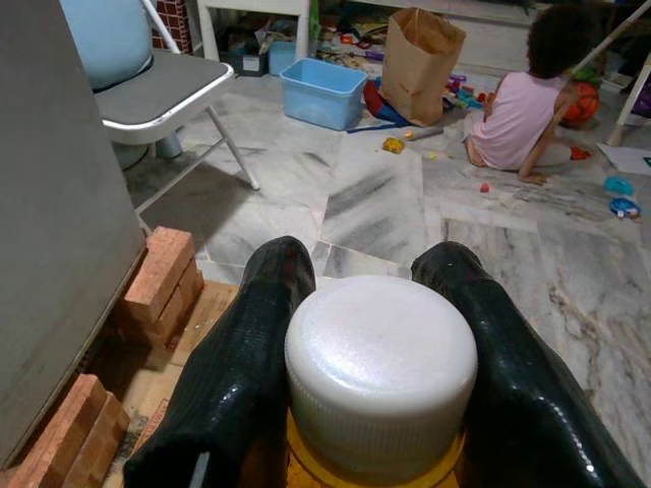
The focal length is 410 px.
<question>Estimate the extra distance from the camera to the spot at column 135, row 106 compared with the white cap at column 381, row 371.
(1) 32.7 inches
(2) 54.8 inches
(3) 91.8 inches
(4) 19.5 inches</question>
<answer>(1) 32.7 inches</answer>
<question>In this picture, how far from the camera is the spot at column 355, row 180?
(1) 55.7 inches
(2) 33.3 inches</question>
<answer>(1) 55.7 inches</answer>
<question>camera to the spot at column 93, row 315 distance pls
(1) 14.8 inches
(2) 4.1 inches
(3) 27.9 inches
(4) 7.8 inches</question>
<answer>(3) 27.9 inches</answer>
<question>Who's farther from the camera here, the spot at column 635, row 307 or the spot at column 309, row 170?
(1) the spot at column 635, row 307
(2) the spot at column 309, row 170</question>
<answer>(2) the spot at column 309, row 170</answer>
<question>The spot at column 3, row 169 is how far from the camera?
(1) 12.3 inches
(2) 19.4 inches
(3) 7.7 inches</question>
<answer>(2) 19.4 inches</answer>
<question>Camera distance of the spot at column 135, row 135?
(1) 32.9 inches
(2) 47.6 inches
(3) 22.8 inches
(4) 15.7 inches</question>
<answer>(1) 32.9 inches</answer>
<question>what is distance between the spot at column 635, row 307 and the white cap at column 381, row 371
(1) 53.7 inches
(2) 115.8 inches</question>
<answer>(1) 53.7 inches</answer>
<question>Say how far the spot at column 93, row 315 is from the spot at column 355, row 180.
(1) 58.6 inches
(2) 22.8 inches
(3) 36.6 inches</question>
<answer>(3) 36.6 inches</answer>
